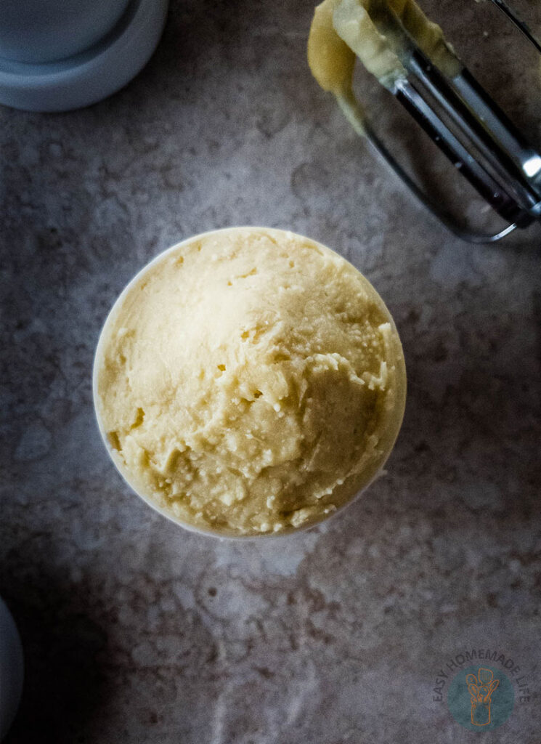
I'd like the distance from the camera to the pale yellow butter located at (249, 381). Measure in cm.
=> Its depth is about 26 cm.
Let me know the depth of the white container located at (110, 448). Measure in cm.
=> Depth: 28 cm.
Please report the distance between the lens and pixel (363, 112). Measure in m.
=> Around 0.32 m.
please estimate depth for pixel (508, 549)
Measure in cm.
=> The depth is 32 cm.
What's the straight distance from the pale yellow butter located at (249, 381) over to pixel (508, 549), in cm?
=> It comes to 12 cm.
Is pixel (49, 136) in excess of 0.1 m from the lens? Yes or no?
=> yes
